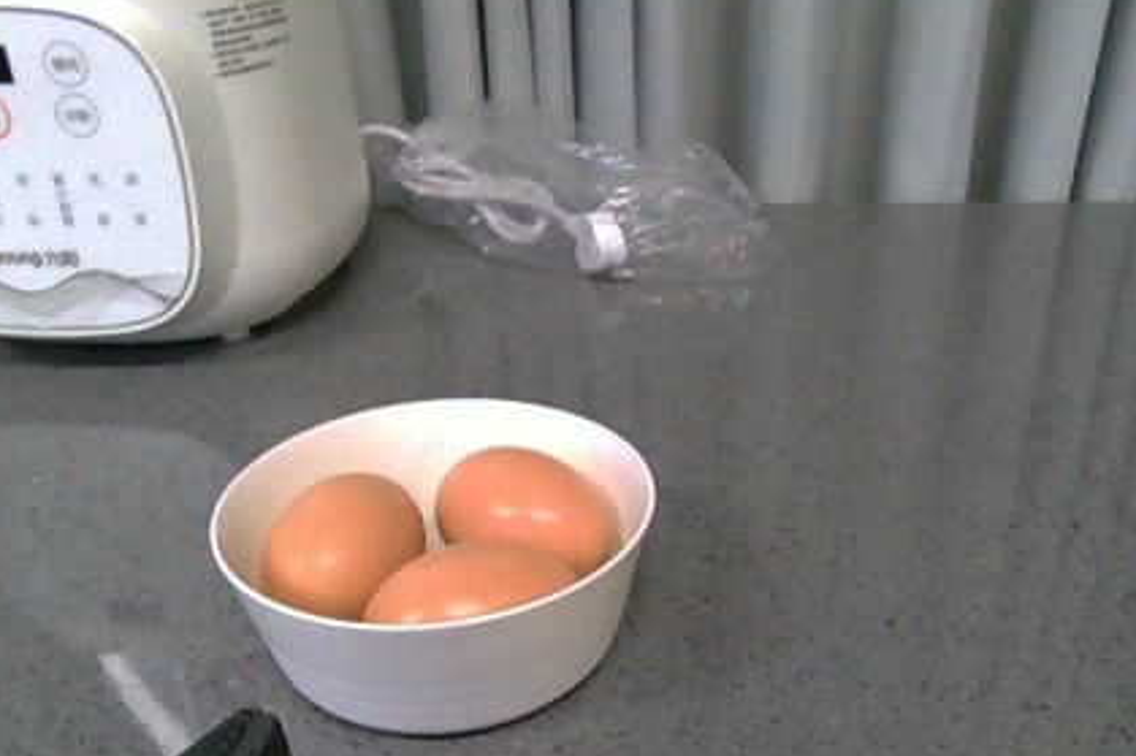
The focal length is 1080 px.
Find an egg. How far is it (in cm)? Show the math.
Pixel: (524, 497)
Edges: (441, 483), (617, 528)
Apparent size = √((617 − 441)² + (528 − 483)²) = 182 px
Physical size ≈ 5.4 cm
Distance from the camera = focal length × physical size ÷ apparent size = 1080 × 5.4 ÷ 182 = 32.0 cm
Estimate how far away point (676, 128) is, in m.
0.691
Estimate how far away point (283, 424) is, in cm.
43.5
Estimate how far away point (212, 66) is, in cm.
42.8
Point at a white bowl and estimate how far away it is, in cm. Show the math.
Pixel: (459, 676)
Edges: (220, 566), (633, 566)
Apparent size = 633 − 220 = 413 px
Physical size ≈ 10.5 cm
Distance from the camera = focal length × physical size ÷ apparent size = 1080 × 10.5 ÷ 413 = 27.5 cm
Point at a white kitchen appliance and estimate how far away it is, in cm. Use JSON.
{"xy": [85, 79], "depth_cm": 40.9}
